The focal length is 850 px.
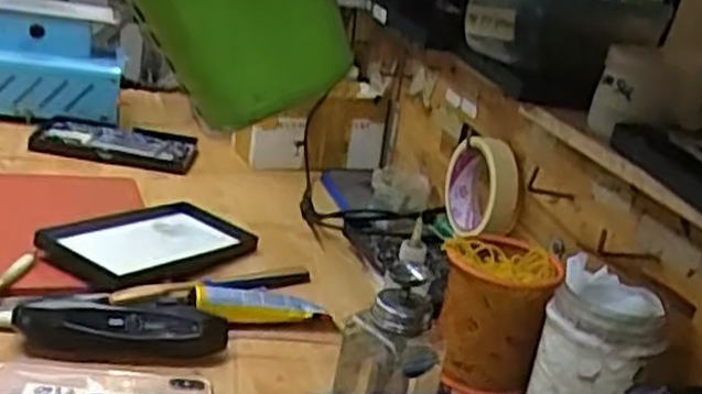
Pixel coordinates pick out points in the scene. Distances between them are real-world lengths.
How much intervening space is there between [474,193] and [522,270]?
0.167 m

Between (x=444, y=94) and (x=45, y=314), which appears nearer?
(x=45, y=314)

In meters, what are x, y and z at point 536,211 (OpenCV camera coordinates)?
(0.156, 0.013, 0.719)

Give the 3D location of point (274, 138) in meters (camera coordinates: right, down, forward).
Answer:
(-0.086, -0.067, 0.964)

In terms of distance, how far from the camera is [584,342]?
51.5 centimetres

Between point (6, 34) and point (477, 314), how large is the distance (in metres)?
0.687

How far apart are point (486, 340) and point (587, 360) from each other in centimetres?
10.8

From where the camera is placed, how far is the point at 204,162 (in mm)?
1013

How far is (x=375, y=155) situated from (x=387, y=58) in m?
0.121

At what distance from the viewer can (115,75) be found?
92.9cm

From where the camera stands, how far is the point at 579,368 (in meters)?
0.520

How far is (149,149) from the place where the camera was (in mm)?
945

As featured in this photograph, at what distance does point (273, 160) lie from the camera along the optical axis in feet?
3.280

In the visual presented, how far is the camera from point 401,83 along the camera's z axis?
93.6cm

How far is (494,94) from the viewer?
76.0 centimetres

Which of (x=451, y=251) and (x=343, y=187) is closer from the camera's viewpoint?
(x=451, y=251)

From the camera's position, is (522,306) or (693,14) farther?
(693,14)

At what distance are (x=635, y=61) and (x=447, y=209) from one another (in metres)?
0.306

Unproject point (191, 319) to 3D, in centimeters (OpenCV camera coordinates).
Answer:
(-11.2, 8.6, 59.6)

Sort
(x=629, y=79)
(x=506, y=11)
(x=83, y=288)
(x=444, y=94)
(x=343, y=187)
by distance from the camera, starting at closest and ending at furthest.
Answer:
1. (x=629, y=79)
2. (x=506, y=11)
3. (x=83, y=288)
4. (x=444, y=94)
5. (x=343, y=187)

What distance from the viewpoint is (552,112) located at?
0.588 metres

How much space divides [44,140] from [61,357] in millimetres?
388

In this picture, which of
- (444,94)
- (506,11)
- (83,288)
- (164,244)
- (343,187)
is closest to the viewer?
(506,11)
